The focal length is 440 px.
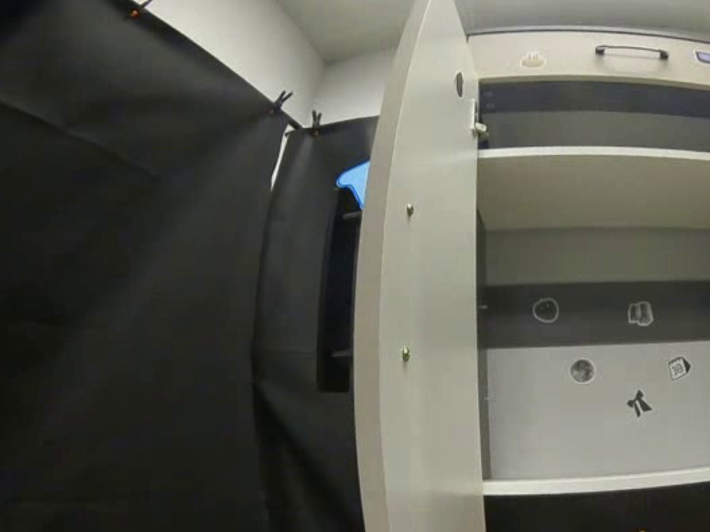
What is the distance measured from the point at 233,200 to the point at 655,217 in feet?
2.911

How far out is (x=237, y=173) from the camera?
3.386ft

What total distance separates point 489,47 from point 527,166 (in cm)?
26.9

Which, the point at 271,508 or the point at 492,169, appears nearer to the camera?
the point at 492,169

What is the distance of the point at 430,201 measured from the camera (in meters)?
0.315

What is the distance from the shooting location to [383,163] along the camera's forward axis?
248 millimetres

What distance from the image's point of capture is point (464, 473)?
31.8 cm

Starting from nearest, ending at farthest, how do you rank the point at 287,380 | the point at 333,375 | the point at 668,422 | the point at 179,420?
the point at 333,375, the point at 668,422, the point at 179,420, the point at 287,380

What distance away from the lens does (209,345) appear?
2.799 feet

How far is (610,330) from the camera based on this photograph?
0.574 meters

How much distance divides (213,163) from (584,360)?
91.2 cm

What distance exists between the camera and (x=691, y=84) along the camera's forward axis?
45.3cm

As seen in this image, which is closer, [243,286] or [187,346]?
[187,346]

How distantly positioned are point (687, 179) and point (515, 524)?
66.1 centimetres

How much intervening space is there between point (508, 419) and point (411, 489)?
0.464m

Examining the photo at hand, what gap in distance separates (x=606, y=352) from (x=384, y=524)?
546 mm

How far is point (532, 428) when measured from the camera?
1.905 feet

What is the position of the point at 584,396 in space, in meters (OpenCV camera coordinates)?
(0.346, 0.226, 0.561)

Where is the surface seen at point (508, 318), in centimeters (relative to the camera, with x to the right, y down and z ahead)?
(24.4, 9.4, 65.1)

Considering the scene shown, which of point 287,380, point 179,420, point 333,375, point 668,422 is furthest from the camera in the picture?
point 287,380

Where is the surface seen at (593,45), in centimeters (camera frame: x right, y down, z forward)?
(31.4, -43.0, 53.8)

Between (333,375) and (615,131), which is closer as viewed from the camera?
(333,375)

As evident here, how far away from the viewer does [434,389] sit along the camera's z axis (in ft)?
0.914
